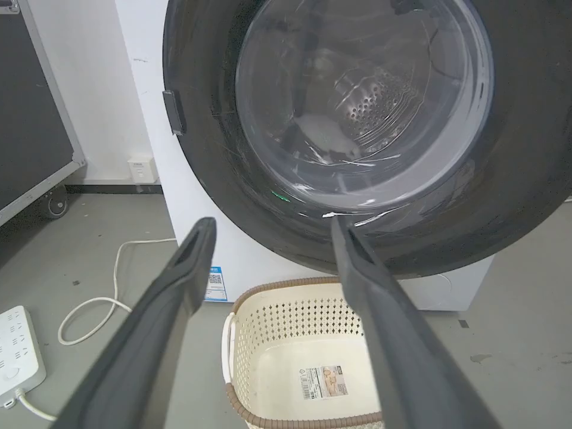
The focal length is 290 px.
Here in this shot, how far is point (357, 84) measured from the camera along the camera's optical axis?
0.430 metres

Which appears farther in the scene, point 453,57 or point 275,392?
point 275,392

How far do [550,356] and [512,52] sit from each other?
0.593 meters

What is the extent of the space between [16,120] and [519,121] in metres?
1.218

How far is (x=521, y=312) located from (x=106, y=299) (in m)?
0.994

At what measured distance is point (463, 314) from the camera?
26.05 inches

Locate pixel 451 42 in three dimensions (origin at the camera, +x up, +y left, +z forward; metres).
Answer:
(0.227, -0.217, 0.372)

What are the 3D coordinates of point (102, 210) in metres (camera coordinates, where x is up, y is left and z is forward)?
(0.013, 0.714, 1.091)

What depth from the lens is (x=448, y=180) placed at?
1.361ft

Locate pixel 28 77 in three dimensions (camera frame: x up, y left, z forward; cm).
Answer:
(43.3, 81.4, 84.3)

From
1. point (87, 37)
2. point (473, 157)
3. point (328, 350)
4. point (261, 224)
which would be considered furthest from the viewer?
point (87, 37)

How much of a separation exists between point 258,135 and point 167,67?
161 mm

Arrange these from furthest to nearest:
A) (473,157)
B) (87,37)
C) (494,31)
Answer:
(87,37)
(473,157)
(494,31)

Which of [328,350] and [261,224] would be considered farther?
[328,350]

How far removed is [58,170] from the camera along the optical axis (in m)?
0.988

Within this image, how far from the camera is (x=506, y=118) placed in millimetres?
360

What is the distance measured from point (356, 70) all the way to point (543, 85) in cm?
22.6

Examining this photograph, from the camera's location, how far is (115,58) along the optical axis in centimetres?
90.3

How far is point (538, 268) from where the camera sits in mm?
762

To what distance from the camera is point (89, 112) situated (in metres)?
1.003

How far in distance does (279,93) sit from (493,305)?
2.223ft

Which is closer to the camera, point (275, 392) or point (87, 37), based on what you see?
point (275, 392)

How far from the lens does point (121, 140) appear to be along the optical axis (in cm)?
106.0
